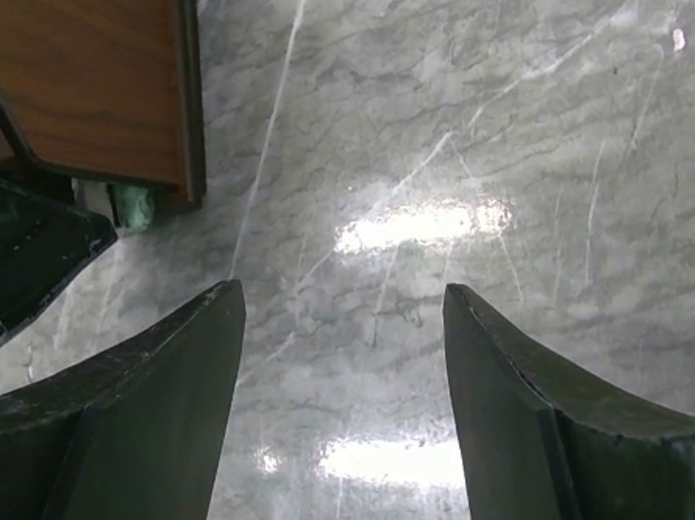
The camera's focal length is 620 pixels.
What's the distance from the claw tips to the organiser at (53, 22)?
That's about 6.4in.
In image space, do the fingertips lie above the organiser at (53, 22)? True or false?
False.
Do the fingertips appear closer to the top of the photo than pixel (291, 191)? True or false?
False.
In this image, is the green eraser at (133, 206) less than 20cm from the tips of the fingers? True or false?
True
